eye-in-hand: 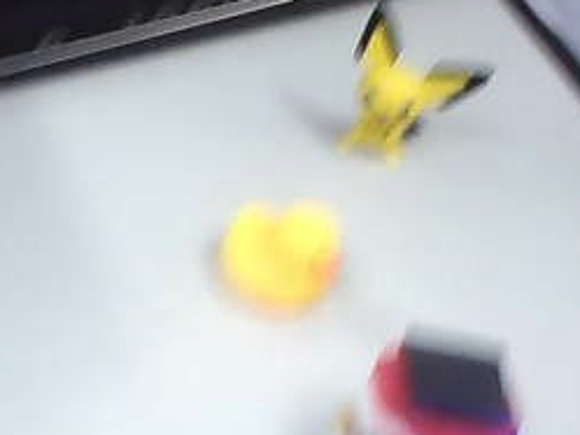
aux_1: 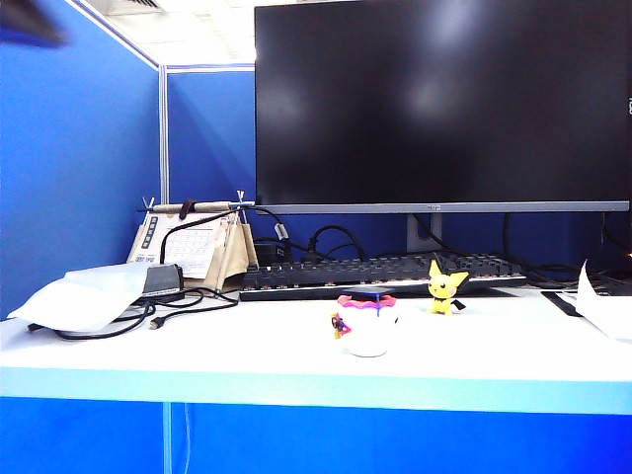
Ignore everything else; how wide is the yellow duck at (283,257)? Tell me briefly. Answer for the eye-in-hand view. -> Just about 54 millimetres.
